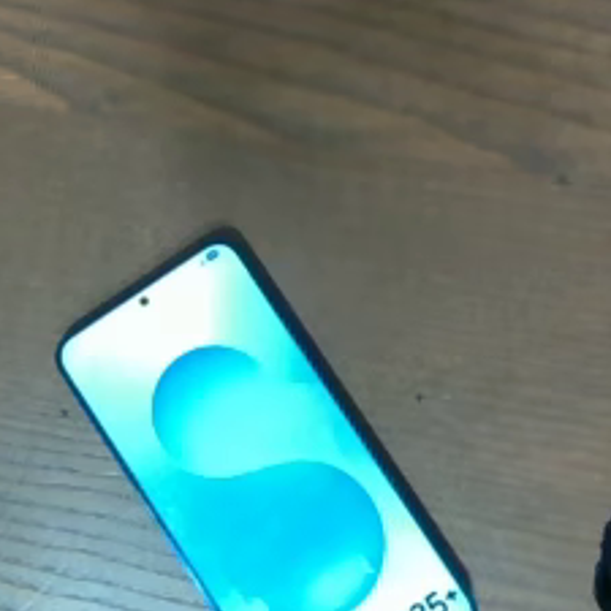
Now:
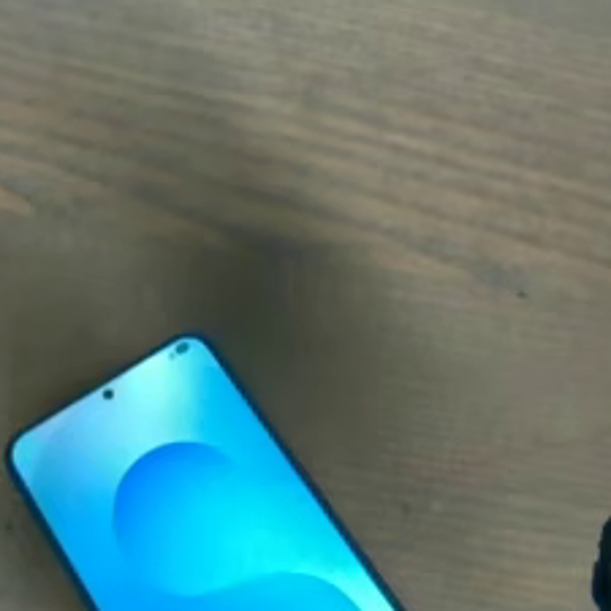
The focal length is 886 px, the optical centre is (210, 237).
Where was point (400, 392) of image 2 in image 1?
[424, 287]
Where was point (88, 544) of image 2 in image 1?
[131, 434]
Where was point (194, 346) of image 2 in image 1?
[223, 253]
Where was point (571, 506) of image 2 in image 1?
[580, 396]
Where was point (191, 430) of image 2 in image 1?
[221, 335]
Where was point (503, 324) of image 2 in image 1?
[538, 214]
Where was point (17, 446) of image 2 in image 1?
[66, 348]
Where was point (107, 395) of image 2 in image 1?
[143, 302]
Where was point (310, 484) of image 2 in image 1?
[329, 382]
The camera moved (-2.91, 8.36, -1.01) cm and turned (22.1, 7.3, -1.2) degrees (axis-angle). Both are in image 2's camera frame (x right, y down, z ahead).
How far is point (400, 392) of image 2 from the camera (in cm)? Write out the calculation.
Same point in image 1: (424, 287)
Lens distortion: small
Without the rotation = (424, 287) rotated by (-22.1, -7.3, 1.2) degrees = (317, 655)
Parallax in y = 655 - 392 = 263 px
Pixels from centre = 655 - 237 = 418 px
Depth = (focal length × move down - pixels from centre × move ahead) / parallax = (886 × 8.36 - 418 × (-1.01)) / 263 = (7406.96 - (-422.18)) / 263 = 7829.14 / 263 = 29.8 cm
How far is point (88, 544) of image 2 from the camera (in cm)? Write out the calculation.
Same point in image 1: (131, 434)
Lens distortion: small
Without the rotation = (131, 434) rotated by (-22.1, -7.3, 1.2) degrees = (-22, 856)
Parallax in y = 856 - 544 = 312 px
Pixels from centre = 856 - 237 = 619 px
Depth = (focal length × move down - pixels from centre × move ahead) / parallax = (886 × 8.36 - 619 × (-1.01)) / 312 = (7406.96 - (-625.19)) / 312 = 8032.15 / 312 = 25.7 cm
